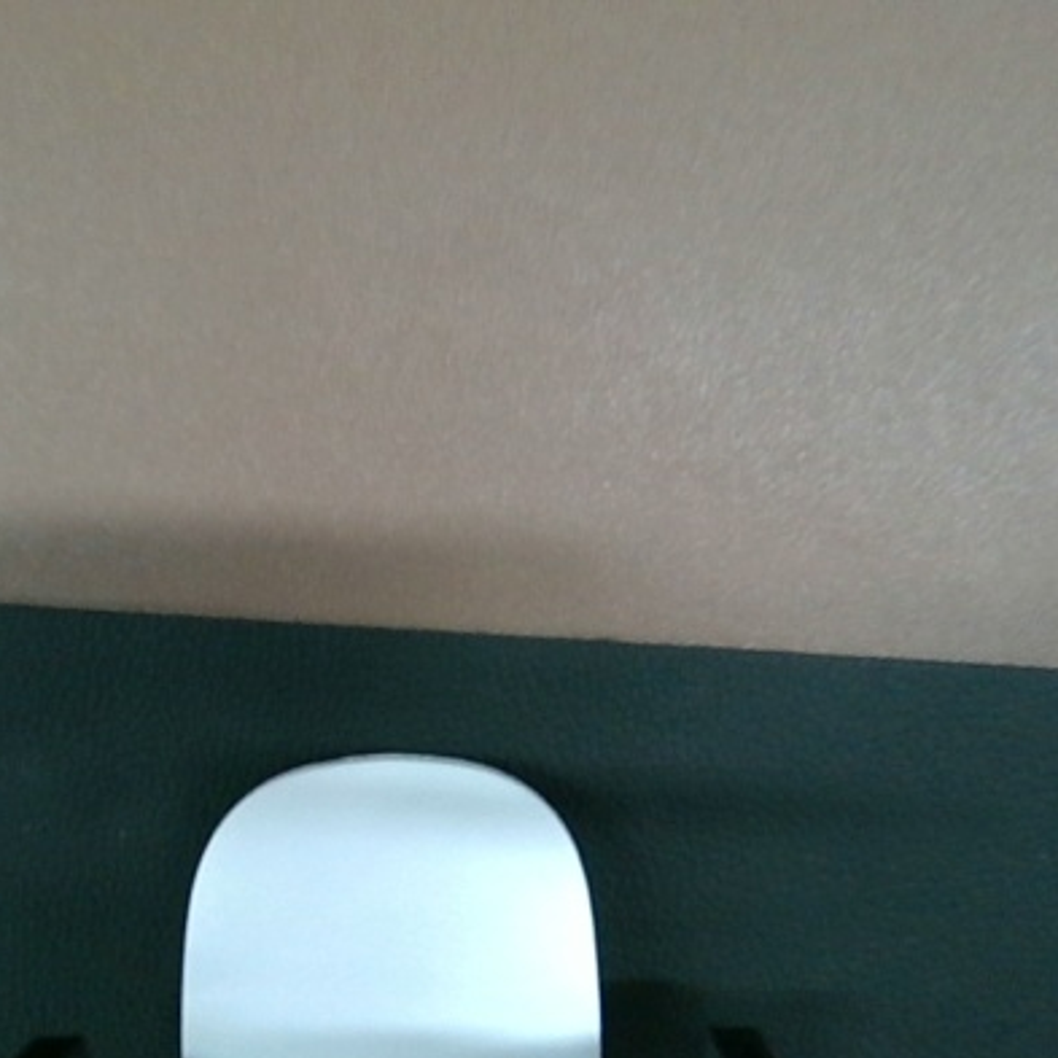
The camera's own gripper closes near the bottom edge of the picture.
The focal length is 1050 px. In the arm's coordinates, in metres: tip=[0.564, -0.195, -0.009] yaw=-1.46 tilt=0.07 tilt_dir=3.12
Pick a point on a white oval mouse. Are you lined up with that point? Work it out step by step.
White oval mouse: at (391, 994)
Where the gripper would land: (403, 1052)
Gap right in the picture ≈ 0.000 m
Gap up in the picture ≈ 0.017 m
Picture right, in the arm's axes = (cos(yaw), sin(yaw)) = (cos(-1.46), sin(-1.46)) = (0.111, -0.994)
Picture up, in the arm's axes = (-sin(yaw), cos(yaw)) = (0.994, 0.111)
Move = gap right · picture right + gap up · picture up = 0.000 · (0.111, -0.994) + 0.017 · (0.994, 0.111) = (0.017, 0.002) m
Target = tip + move = (0.564, -0.195) + (0.017, 0.002) = (0.581, -0.193) m
Length of the move = √(0.017² + 0.002²) = 0.017 m
Lined up (within 0.02 m)? 0.017 < 0.02, so yes
